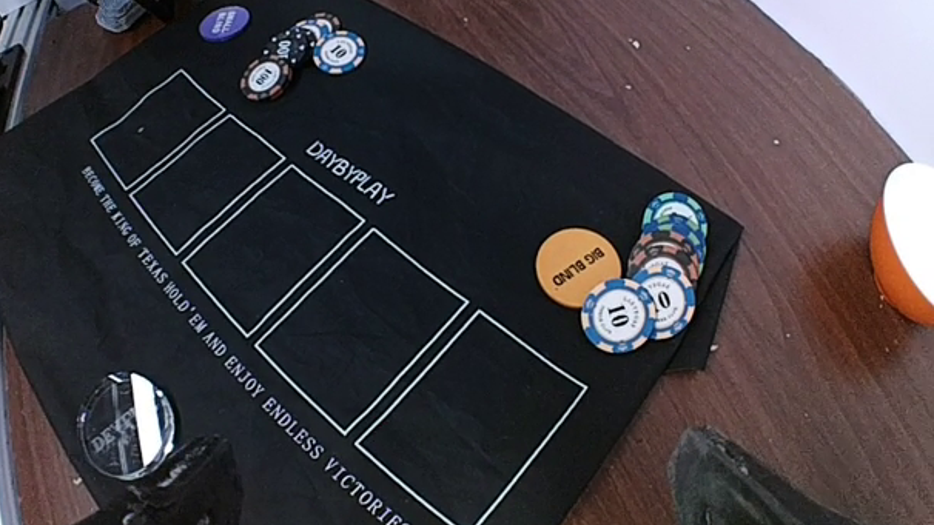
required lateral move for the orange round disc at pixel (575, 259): right
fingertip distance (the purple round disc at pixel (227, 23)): 42.6 centimetres
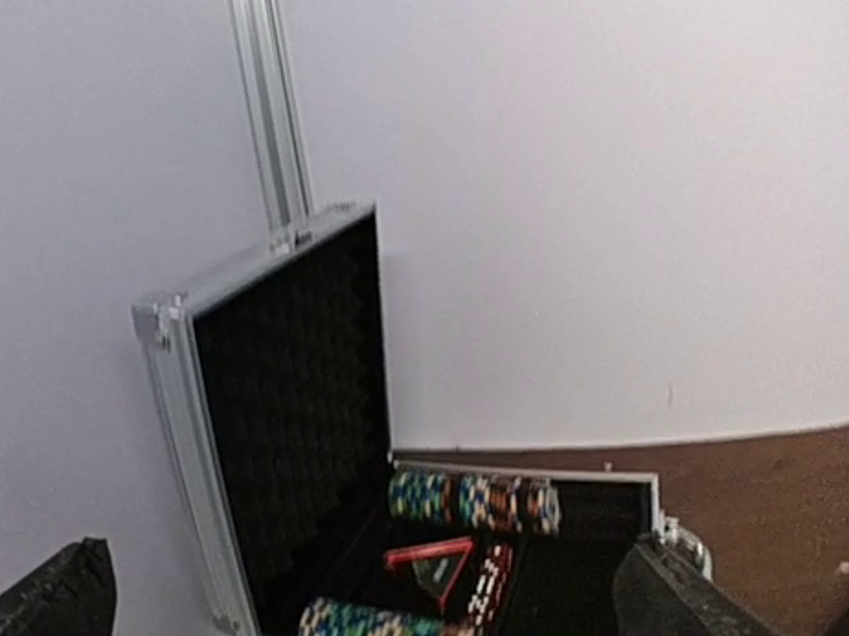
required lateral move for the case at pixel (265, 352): left
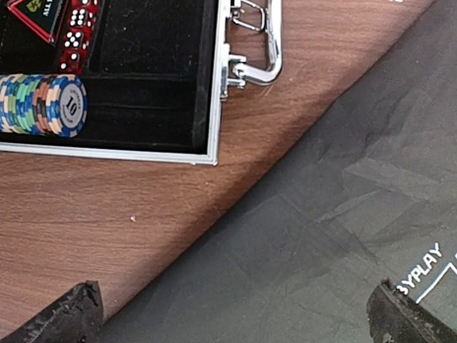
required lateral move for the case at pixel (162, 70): left
